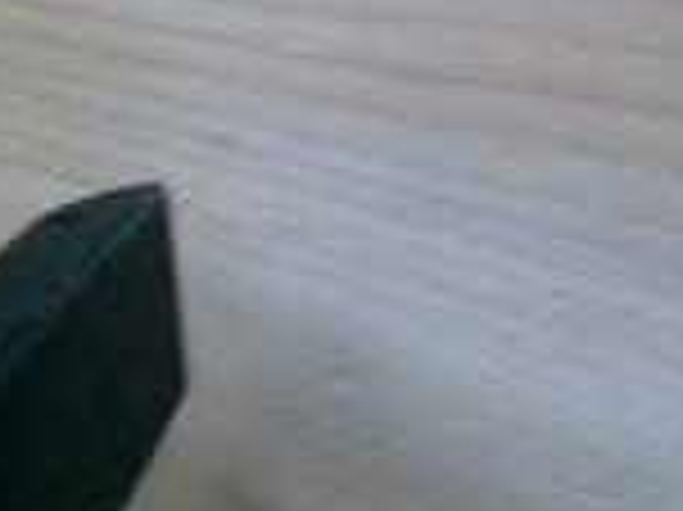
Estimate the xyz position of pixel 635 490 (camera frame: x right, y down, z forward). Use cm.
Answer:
(3.3, 2.6, 10.8)

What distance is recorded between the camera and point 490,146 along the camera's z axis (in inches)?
5.15

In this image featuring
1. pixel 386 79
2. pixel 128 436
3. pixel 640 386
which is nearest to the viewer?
pixel 128 436

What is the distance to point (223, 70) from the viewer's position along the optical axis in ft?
0.47

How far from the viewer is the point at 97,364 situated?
8.2 cm

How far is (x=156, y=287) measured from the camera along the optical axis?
0.306 feet

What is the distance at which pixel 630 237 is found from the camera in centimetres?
12.1

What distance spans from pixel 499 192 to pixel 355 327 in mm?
26

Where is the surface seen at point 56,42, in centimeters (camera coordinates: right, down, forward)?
(-4.1, -3.1, 15.0)

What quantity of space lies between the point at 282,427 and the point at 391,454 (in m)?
0.01

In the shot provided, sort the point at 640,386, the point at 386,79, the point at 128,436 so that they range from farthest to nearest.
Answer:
the point at 386,79 → the point at 640,386 → the point at 128,436

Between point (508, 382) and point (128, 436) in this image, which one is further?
point (508, 382)

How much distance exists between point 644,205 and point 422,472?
0.04 meters

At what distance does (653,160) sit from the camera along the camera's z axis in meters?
0.13

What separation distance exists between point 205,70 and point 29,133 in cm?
2.5

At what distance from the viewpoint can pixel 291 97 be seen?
0.14 m

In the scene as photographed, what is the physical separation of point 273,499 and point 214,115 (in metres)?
0.05

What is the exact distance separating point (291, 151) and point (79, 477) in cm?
6.5

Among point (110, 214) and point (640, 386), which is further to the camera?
point (640, 386)

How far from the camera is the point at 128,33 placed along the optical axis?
0.15 metres

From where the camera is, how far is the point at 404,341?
120 millimetres

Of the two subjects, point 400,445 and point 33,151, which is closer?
point 400,445

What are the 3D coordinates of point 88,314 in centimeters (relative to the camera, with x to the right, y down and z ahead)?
(-1.9, 0.4, 8.1)
